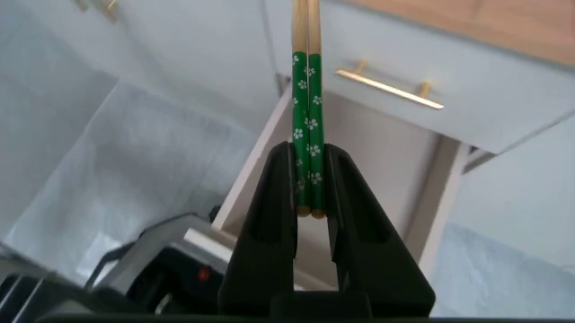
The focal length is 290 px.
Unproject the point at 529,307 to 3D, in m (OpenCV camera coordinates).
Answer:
(0.739, 0.444, 0.879)

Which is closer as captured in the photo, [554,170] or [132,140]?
[554,170]

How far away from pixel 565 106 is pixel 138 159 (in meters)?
1.21

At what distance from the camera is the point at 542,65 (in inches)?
11.21

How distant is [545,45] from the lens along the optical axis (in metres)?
0.28

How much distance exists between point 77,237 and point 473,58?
1336 millimetres

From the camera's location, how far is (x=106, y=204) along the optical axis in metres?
1.12

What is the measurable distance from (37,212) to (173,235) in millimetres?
753

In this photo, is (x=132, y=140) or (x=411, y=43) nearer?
(x=411, y=43)

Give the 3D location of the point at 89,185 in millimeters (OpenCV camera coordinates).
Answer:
(-769, 98, 1151)

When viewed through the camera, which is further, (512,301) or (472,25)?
(512,301)

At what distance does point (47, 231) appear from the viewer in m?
1.14

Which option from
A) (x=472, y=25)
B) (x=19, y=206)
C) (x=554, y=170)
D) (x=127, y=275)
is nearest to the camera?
(x=472, y=25)

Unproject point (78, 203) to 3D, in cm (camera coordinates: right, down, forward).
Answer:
(-80.5, 16.8, 114.3)

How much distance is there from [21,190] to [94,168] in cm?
25.1

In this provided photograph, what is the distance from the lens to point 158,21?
52.5 centimetres

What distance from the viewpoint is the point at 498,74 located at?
312mm

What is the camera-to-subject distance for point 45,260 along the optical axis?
1.11m

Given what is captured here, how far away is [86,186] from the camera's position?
115.3 centimetres

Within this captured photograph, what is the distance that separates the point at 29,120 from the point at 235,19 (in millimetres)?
987

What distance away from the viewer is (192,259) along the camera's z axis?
2.645 ft

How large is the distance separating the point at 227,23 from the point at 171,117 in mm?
827

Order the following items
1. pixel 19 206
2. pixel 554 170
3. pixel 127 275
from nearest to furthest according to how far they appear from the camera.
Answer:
pixel 554 170, pixel 127 275, pixel 19 206
